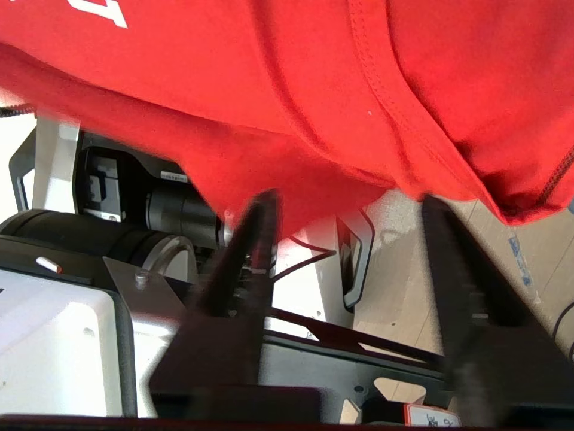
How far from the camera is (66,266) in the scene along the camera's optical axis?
0.998ft

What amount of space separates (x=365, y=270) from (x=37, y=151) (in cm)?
53.8

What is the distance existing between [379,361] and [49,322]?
218 millimetres

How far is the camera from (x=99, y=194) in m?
0.64

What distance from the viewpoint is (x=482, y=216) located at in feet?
2.40

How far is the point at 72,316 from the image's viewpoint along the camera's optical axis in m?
0.28

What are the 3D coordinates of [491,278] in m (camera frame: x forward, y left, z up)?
(0.095, -0.052, -0.016)

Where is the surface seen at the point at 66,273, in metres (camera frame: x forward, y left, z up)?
(0.296, 0.163, -0.043)

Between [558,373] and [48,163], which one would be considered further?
[48,163]

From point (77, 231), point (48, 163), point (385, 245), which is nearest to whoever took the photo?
point (77, 231)

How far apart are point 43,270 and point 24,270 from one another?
0.61 inches

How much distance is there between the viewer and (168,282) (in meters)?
0.31

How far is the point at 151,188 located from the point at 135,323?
0.41 meters

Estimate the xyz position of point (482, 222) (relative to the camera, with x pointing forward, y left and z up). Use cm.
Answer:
(73.4, -38.8, -1.5)

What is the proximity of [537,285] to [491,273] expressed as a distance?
855mm

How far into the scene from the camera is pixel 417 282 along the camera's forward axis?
0.85 meters

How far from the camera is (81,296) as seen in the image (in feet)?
0.92

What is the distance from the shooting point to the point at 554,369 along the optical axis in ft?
0.24

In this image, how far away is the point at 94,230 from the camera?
0.40 m

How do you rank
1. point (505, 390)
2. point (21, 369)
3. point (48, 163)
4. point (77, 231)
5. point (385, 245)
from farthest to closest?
point (385, 245)
point (48, 163)
point (77, 231)
point (21, 369)
point (505, 390)

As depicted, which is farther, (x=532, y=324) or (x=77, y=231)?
(x=77, y=231)

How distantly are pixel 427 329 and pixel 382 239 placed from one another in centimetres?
27.8
